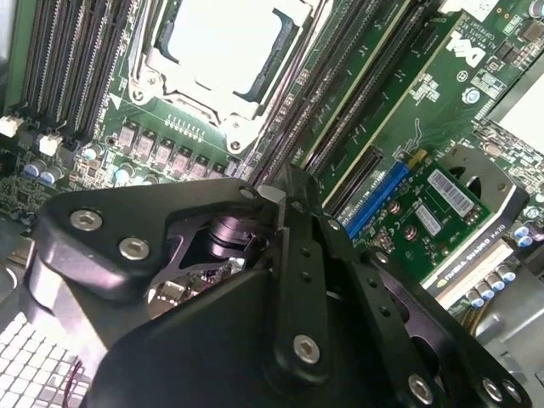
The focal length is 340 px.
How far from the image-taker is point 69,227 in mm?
69

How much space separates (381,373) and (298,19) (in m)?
0.143

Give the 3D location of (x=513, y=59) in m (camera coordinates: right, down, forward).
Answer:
(0.118, -0.069, 0.161)

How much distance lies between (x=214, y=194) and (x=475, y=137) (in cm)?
15.2

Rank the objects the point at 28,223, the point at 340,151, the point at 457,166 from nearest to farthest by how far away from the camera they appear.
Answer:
the point at 457,166, the point at 340,151, the point at 28,223

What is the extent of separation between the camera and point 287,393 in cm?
6.0

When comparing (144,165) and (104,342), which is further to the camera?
(144,165)

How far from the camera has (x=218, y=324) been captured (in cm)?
6.9

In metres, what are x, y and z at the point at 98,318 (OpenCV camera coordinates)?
(-0.034, 0.023, 0.066)

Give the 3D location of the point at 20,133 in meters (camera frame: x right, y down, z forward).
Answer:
(-0.126, -0.035, 0.168)

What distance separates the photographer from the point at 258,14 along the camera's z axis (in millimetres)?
148

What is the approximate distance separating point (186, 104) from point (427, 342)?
148 millimetres

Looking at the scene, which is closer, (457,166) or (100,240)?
(100,240)

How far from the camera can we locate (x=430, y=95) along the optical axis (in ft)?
0.560

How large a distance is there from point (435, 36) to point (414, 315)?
110 mm

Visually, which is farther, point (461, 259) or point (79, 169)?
point (79, 169)

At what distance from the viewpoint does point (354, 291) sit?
0.093m

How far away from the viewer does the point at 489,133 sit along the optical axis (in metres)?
0.179

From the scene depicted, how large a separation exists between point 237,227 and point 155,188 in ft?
0.103

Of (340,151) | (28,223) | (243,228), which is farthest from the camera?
(28,223)

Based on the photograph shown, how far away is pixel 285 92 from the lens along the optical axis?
17.0cm

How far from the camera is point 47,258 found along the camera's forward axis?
0.069m

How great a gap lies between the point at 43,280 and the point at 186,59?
0.397 feet
